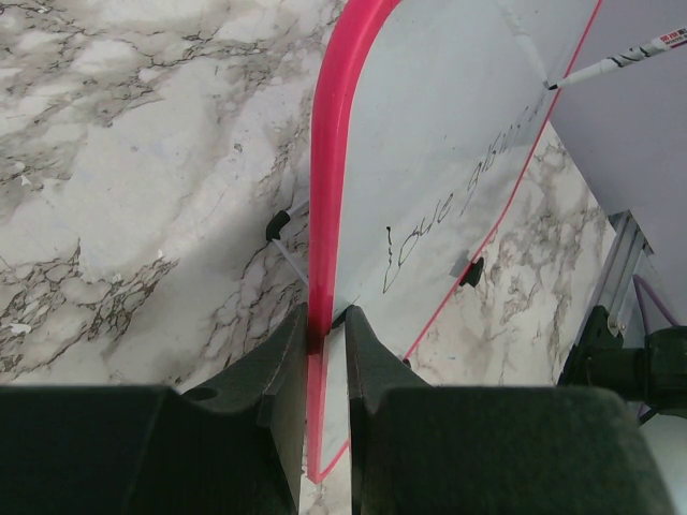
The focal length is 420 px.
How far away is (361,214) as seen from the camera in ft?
0.382

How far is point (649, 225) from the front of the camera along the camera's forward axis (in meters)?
0.688

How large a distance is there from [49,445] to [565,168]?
0.700m

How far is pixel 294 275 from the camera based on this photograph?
1.087ft

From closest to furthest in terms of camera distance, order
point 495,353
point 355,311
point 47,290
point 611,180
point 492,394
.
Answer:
point 492,394 < point 355,311 < point 47,290 < point 495,353 < point 611,180

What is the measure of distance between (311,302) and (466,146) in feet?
0.325

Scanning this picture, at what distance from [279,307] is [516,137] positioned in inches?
8.07

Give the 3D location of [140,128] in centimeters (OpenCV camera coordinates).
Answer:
(-14.3, -9.3, 28.7)

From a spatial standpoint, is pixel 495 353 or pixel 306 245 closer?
pixel 306 245

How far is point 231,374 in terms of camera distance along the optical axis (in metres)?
0.086

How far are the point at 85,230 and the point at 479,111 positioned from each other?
235 millimetres

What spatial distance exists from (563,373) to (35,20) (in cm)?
60.9

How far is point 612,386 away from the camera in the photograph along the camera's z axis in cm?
48.6

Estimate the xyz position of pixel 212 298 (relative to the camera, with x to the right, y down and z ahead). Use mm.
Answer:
(-94, 25, 291)

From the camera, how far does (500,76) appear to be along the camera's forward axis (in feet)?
0.550

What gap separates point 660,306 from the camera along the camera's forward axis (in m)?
0.690

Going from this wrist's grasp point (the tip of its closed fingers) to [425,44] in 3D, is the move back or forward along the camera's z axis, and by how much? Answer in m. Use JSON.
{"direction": "back", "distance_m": 0.051}

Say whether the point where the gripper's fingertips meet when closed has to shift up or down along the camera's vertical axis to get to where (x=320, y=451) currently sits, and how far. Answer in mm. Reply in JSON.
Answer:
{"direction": "down", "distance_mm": 82}

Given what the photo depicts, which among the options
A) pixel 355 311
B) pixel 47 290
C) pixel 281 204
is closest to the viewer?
pixel 355 311

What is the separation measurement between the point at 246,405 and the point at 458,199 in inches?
7.04

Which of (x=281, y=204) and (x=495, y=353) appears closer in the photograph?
(x=281, y=204)

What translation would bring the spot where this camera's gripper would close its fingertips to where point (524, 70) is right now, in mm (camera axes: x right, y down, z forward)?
(91, -110, 49)

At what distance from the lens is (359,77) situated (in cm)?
7.8

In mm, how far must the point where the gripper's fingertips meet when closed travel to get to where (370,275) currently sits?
21

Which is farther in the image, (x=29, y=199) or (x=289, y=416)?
(x=29, y=199)

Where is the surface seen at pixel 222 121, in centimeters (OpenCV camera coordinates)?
(-9.6, -10.9, 32.3)

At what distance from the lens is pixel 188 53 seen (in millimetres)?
318
